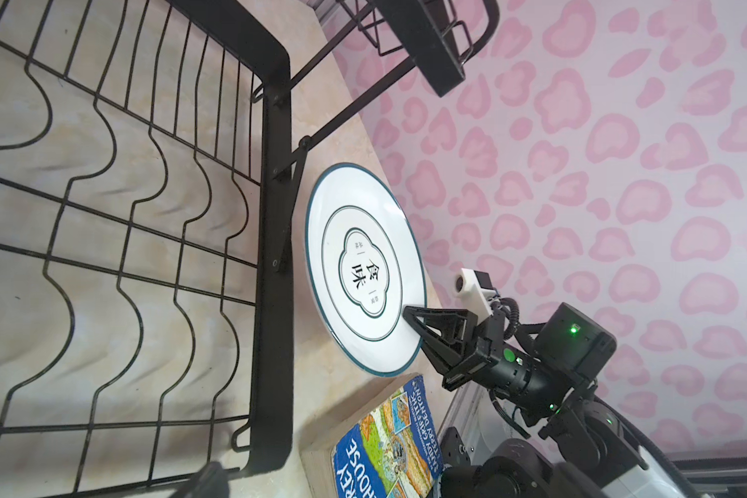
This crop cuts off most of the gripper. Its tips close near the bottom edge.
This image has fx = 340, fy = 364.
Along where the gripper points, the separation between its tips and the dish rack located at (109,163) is 19 centimetres.
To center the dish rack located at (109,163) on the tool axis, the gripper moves 19 centimetres left and 6 centimetres up.
